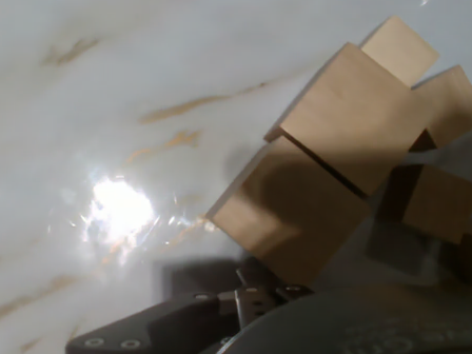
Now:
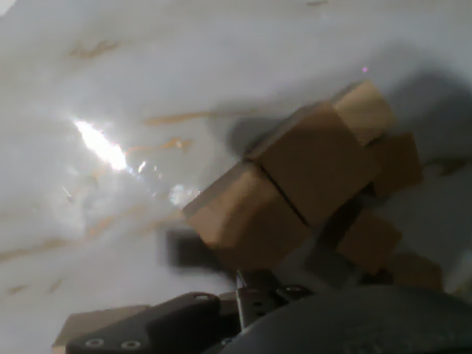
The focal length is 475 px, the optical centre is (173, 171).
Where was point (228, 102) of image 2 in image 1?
[234, 80]
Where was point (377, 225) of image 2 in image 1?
[447, 184]
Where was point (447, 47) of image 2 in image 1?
out of view
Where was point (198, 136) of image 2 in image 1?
[207, 125]
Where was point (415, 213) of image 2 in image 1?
out of view
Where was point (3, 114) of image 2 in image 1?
out of view
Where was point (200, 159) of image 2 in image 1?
[215, 151]
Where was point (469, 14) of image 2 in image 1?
out of view
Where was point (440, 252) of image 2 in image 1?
out of view
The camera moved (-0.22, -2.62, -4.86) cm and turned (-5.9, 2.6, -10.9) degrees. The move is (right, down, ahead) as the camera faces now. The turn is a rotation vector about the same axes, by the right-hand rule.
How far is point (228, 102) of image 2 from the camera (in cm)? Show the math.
Same point in image 1: (234, 80)
Lens distortion: small
Corrected for the turn = (234, 80) rotated by (5.9, -2.6, 10.9) degrees = (235, 41)
Parallax in y = 41 - 102 = -61 px
Pixels from centre = 41 - 171 = -130 px
Depth = (focal length * move down - pixels from centre * move ahead) / parallax = (475 * (-2.62) - (-130) * (-4.86)) / (-61) = (-1244.5 - 631.8) / (-61) = -1876.3 / (-61) = 30.8 cm
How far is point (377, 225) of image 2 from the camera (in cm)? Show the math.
Same point in image 1: (447, 184)
Lens distortion: small
Corrected for the turn = (447, 184) rotated by (5.9, -2.6, 10.9) degrees = (416, 184)
Parallax in y = 184 - 225 = -41 px
Pixels from centre = 184 - 171 = 13 px
Depth = (focal length * move down - pixels from centre * move ahead) / parallax = (475 * (-2.62) - 13 * (-4.86)) / (-41) = (-1244.5 - (-63.18)) / (-41) = -1181.32 / (-41) = 28.8 cm
